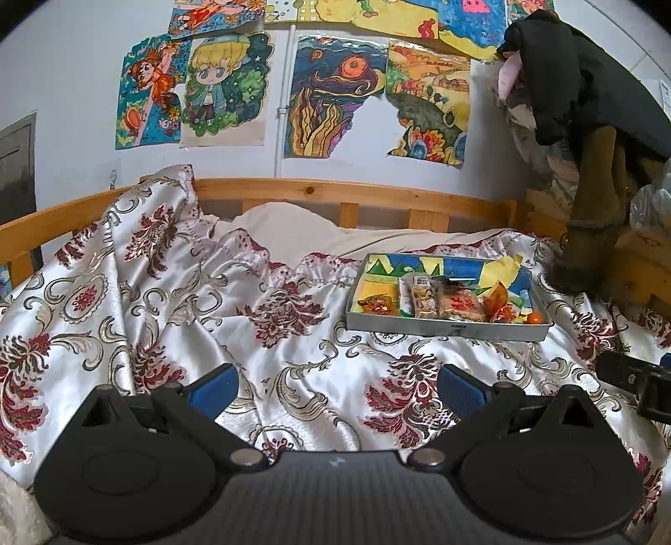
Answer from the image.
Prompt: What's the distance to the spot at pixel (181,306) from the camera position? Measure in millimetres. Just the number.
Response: 401

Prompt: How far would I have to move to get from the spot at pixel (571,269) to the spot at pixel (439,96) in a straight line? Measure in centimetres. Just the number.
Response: 61.6

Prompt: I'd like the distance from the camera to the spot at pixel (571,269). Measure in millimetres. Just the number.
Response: 475

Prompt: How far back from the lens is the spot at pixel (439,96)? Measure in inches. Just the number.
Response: 29.5

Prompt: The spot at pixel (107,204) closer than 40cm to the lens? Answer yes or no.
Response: no

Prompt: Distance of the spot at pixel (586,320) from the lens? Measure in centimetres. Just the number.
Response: 44.3

